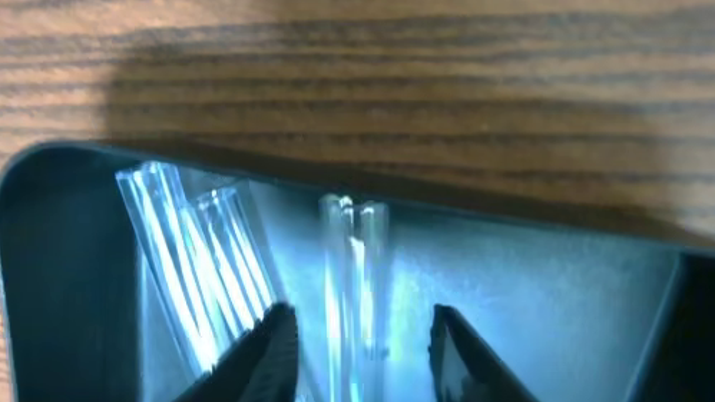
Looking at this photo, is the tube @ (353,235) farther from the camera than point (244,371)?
yep
